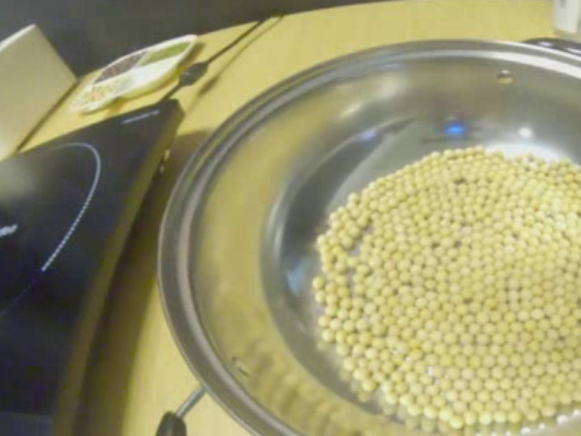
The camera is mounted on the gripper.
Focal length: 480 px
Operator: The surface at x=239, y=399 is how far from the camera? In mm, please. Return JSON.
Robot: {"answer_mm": 160}
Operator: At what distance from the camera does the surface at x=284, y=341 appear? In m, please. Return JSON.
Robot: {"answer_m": 0.217}
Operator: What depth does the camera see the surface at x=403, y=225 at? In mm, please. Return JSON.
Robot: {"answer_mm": 263}
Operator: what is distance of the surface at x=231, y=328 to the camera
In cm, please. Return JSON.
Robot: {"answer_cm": 20.3}
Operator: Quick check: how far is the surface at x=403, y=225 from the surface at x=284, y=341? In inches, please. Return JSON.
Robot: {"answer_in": 4.1}
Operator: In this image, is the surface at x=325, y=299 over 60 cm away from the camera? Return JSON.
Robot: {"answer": false}
